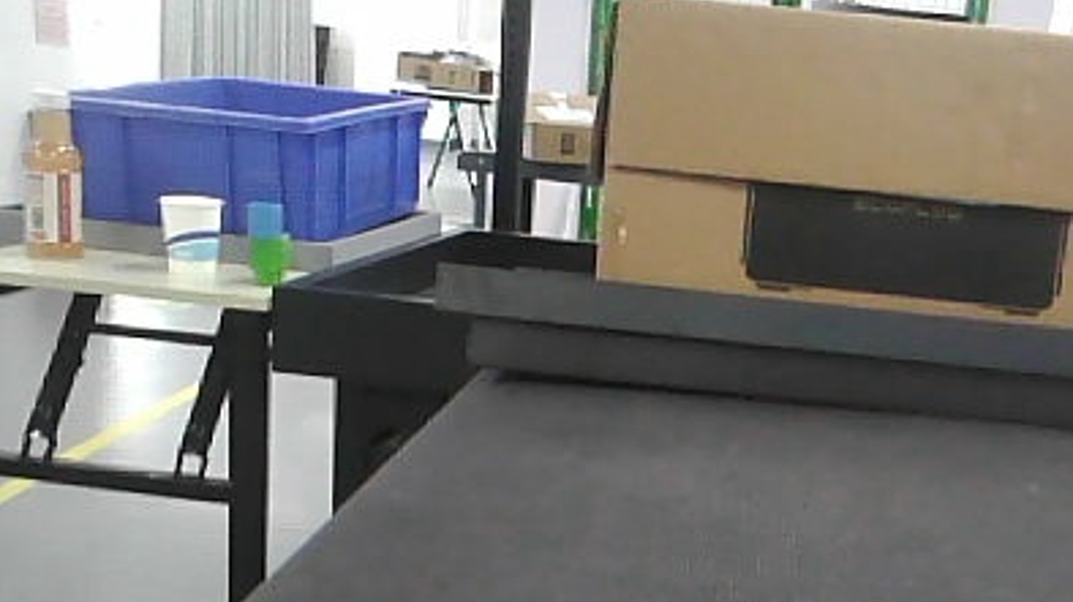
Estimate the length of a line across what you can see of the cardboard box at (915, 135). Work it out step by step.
Physical size ≈ 21.4 cm
Edge pixels: (899, 310), (926, 22)
Size in pixels = √((926 − 899)² + (310 − 22)²) = 289 px
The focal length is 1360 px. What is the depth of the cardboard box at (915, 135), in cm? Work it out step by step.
Distance = focal length × physical size ÷ size in pixels = 1360 × 21.4 ÷ 289 = 100.7 cm
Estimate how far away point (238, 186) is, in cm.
158.1
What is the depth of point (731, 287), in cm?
103.7
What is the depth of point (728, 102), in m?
1.008
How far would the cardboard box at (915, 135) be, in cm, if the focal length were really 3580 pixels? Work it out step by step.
Distance = focal length × physical size ÷ size in pixels = 3580 × 21.4 ÷ 289 = 265.1 cm
